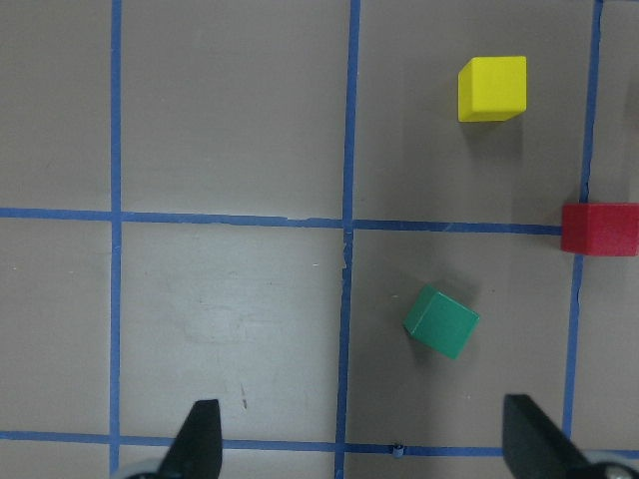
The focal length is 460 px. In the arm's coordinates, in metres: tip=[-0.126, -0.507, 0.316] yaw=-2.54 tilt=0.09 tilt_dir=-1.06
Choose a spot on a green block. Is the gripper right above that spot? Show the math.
Green block: at (437, 321)
Going straight down, the gripper lands at: (334, 290)
Offset right in the image ≈ 0.095 m
Offset up in the image ≈ -0.024 m
Image right, in the arm's axes = (cos(yaw), sin(yaw)) = (cos(-2.54), sin(-2.54)) = (-0.824, -0.566)
Image up, in the arm's axes = (-sin(yaw), cos(yaw)) = (0.566, -0.824)
Move = offset right × image right + offset up × image up = 0.095 × (-0.824, -0.566) + (-0.024) × (0.566, -0.824) = (-0.092, -0.034) m
Target = tip + move = (-0.126, -0.507) + (-0.092, -0.034) = (-0.218, -0.541) m
Length of the move = √((-0.092)² + (-0.034)²) = 0.098 m
Lined up (within 0.02 m)? 0.098 ≥ 0.02, so no
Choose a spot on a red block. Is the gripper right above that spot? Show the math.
Red block: at (595, 229)
Going straight down, the gripper lands at: (334, 290)
Offset right in the image ≈ 0.241 m
Offset up in the image ≈ 0.060 m
Image right, in the arm's axes = (cos(yaw), sin(yaw)) = (cos(-2.54), sin(-2.54)) = (-0.824, -0.566)
Image up, in the arm's axes = (-sin(yaw), cos(yaw)) = (0.566, -0.824)
Move = offset right × image right + offset up × image up = 0.241 × (-0.824, -0.566) + 0.060 × (0.566, -0.824) = (-0.165, -0.186) m
Target = tip + move = (-0.126, -0.507) + (-0.165, -0.186) = (-0.291, -0.693) m
Length of the move = √((-0.165)² + (-0.186)²) = 0.249 m
Lined up (within 0.02 m)? 0.249 ≥ 0.02, so no
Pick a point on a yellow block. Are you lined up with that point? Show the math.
Yellow block: at (491, 80)
Going straight down, the gripper lands at: (334, 290)
Offset right in the image ≈ 0.145 m
Offset up in the image ≈ 0.197 m
Image right, in the arm's axes = (cos(yaw), sin(yaw)) = (cos(-2.54), sin(-2.54)) = (-0.824, -0.566)
Image up, in the arm's axes = (-sin(yaw), cos(yaw)) = (0.566, -0.824)
Move = offset right × image right + offset up × image up = 0.145 × (-0.824, -0.566) + 0.197 × (0.566, -0.824) = (-0.008, -0.244) m
Target = tip + move = (-0.126, -0.507) + (-0.008, -0.244) = (-0.134, -0.751) m
Length of the move = √((-0.008)² + (-0.244)²) = 0.244 m
Lined up (within 0.02 m)? 0.244 ≥ 0.02, so no
